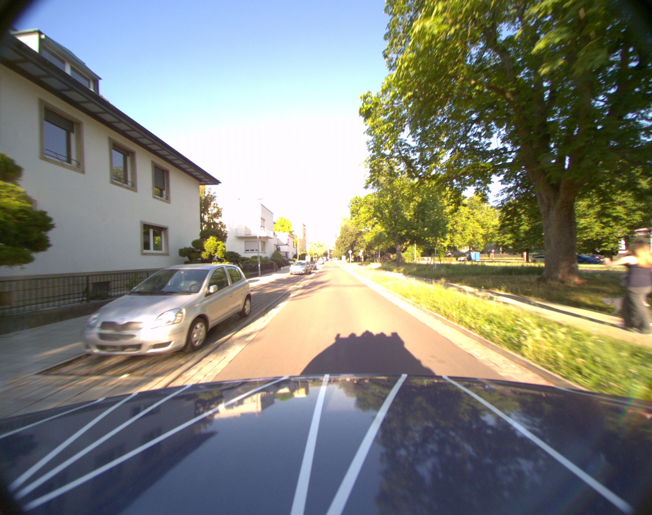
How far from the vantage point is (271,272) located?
25.9m

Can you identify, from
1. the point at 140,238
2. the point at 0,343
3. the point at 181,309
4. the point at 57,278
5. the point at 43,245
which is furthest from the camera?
the point at 140,238

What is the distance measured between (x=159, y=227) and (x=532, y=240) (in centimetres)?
5479

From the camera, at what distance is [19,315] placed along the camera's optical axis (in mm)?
5684

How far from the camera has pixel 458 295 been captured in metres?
9.49

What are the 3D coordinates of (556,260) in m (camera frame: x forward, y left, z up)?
(8.38, -8.39, -0.03)

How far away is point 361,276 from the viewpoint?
20653 mm

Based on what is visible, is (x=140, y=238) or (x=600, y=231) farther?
(x=600, y=231)

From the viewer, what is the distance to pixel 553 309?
6.63 metres

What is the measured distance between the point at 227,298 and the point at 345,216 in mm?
60848

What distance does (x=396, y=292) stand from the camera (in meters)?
10.7

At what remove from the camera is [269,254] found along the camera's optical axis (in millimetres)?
36047

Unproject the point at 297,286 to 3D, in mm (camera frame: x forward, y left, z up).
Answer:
(14854, 1913, -1713)

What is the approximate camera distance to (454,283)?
40.5ft

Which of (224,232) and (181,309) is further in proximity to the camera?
(224,232)

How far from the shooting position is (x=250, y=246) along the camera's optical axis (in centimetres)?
3266

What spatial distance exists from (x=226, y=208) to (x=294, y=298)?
27.2m

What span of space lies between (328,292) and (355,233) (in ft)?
139

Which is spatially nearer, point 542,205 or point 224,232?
point 542,205

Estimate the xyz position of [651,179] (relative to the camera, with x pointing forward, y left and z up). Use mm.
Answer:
(8682, -12312, 3066)

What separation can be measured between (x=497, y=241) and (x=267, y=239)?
39005 millimetres

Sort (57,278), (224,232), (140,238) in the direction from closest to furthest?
(57,278) → (140,238) → (224,232)

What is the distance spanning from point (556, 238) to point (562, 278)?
146 centimetres
